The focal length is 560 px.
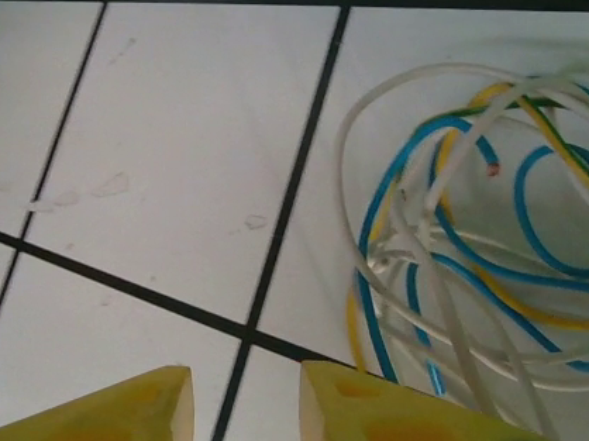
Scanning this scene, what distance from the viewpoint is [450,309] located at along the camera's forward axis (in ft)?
0.399

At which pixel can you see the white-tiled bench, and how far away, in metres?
[106, 127], 0.190 metres

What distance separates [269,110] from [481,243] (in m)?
0.070

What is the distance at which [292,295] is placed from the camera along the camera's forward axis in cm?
15.0

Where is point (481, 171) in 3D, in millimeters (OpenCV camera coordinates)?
(44, -12, 138)

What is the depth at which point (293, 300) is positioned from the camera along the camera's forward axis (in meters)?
0.150

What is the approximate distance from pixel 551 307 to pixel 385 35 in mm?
81

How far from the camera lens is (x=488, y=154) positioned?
0.446ft

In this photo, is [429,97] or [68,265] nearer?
[429,97]

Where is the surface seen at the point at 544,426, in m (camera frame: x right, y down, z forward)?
(0.050, 0.041, 0.120)

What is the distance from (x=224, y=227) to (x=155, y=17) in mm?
86

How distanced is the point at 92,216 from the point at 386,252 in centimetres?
10.1

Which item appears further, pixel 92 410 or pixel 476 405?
pixel 476 405

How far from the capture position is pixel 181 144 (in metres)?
0.175

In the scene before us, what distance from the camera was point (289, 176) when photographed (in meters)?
0.158

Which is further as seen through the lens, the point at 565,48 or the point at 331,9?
the point at 331,9

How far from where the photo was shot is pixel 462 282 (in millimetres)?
132

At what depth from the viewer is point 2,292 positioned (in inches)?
7.59
